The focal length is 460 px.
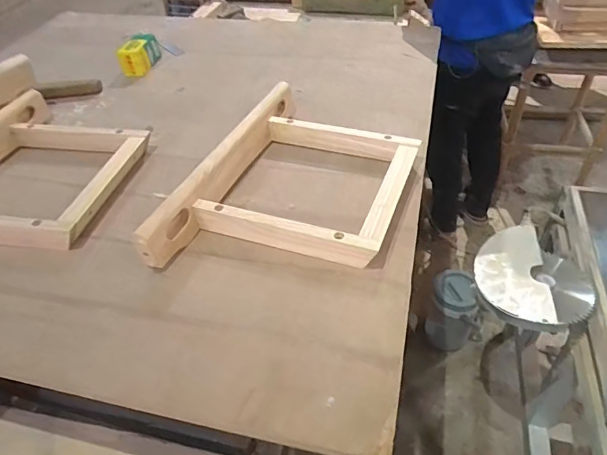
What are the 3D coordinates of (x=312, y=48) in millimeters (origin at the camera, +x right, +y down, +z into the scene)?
(25, -478, 1225)

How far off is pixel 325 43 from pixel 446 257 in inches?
48.37

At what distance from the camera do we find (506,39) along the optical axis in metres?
1.394

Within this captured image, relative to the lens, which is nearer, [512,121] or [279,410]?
[279,410]

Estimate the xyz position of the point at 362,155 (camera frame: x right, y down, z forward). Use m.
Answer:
(0.114, -0.139, 0.885)

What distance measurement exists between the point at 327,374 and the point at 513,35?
4.244ft

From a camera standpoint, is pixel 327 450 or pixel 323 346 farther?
pixel 323 346

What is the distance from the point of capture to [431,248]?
83.06 inches

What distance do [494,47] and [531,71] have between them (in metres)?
0.596

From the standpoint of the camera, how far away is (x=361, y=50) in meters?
1.232

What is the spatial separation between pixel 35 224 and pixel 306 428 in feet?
1.815

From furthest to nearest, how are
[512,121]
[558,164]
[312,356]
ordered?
[558,164], [512,121], [312,356]

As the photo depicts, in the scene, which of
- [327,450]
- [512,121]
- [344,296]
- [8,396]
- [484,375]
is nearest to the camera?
[327,450]

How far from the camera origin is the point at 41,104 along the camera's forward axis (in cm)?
119.1

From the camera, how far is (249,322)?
604 mm

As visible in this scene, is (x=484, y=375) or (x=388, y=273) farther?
(x=484, y=375)

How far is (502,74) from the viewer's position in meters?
1.477

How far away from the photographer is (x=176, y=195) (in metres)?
0.706

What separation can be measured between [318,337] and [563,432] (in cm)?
108.1

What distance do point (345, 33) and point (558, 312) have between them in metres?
0.927

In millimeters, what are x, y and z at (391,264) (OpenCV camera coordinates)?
(126, 53, 660)

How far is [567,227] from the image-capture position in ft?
3.847

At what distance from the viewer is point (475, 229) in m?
2.216
